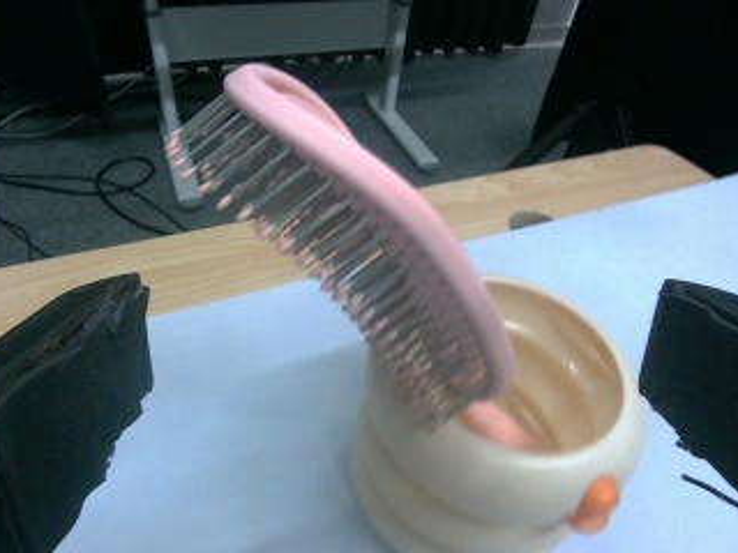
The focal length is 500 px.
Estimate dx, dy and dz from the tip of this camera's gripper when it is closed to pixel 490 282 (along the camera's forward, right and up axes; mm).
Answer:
(99, 45, 0)

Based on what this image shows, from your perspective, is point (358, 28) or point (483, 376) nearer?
point (483, 376)

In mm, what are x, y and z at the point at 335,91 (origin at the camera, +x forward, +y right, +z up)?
(1896, -128, 705)

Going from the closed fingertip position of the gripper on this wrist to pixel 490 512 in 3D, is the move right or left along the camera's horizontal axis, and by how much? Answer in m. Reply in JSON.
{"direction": "right", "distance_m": 0.034}

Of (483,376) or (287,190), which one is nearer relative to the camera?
(287,190)

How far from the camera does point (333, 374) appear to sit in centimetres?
28.5

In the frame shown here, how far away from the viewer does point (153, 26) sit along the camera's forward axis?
1311mm

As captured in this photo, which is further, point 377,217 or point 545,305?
point 545,305

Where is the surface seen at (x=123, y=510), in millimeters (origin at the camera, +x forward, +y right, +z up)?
(220, -111, -106)

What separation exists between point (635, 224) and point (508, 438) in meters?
0.32

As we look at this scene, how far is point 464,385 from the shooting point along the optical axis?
128 millimetres

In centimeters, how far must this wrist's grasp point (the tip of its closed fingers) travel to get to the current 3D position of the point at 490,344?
2.6

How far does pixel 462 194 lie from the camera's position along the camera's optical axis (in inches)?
18.35

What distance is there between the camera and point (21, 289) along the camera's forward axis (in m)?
0.32

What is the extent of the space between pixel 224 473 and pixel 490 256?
237mm

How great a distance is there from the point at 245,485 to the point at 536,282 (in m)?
0.24

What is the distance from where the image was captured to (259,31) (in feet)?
4.87

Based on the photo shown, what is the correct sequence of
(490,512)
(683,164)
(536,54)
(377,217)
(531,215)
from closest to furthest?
1. (377,217)
2. (490,512)
3. (531,215)
4. (683,164)
5. (536,54)

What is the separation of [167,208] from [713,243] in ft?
4.10

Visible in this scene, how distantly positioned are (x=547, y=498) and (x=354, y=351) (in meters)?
0.16

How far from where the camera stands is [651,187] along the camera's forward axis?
1.659ft

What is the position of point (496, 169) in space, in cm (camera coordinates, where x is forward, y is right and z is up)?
(160.1, 40.3, 33.9)

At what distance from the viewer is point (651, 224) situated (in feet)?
1.41

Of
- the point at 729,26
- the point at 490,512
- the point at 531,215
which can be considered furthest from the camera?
the point at 729,26

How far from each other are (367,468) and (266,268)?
194 mm

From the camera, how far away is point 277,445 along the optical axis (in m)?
0.25

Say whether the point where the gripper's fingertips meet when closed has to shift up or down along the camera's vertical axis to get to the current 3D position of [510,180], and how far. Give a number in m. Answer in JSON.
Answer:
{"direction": "up", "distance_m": 0.095}
